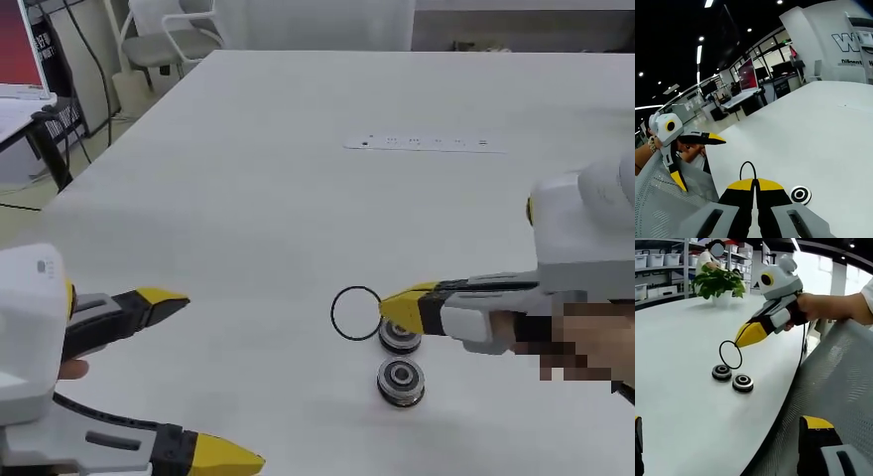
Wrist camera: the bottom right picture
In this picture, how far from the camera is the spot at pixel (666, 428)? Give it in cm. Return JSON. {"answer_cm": 16.8}
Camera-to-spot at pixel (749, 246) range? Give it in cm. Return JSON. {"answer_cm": 384.8}
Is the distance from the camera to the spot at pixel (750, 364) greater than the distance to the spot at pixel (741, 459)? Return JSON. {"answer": true}
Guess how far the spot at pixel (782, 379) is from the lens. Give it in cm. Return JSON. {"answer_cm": 32.8}
